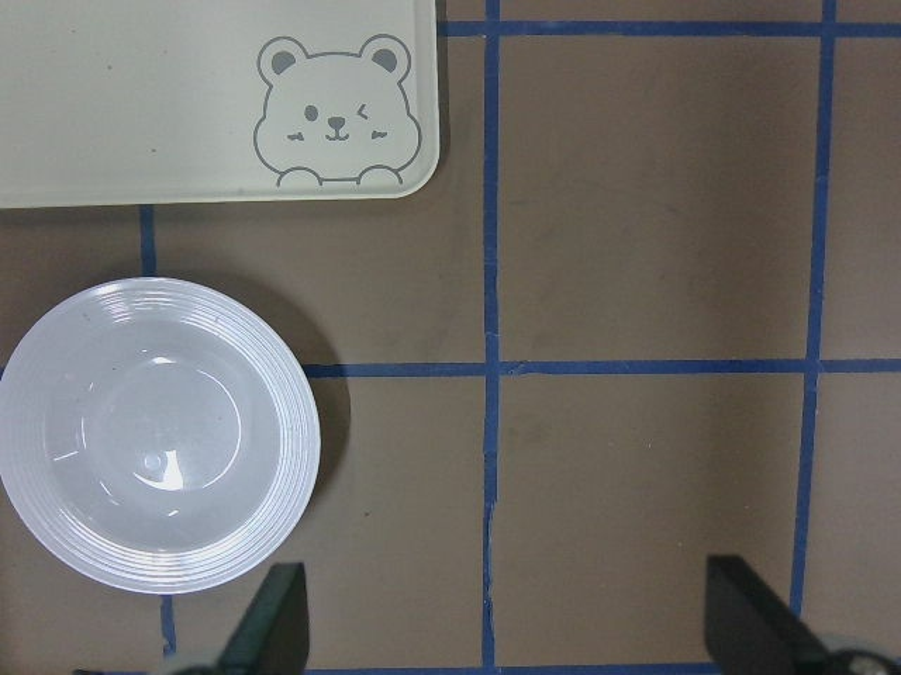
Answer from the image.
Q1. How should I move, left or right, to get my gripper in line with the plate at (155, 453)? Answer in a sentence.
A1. For alignment with the plate at (155, 453), the direction of travel is left.

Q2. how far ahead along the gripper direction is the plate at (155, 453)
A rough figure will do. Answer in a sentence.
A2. The forward distance from the fingertips along the gripper's pointing direction to the plate at (155, 453) is 12in.

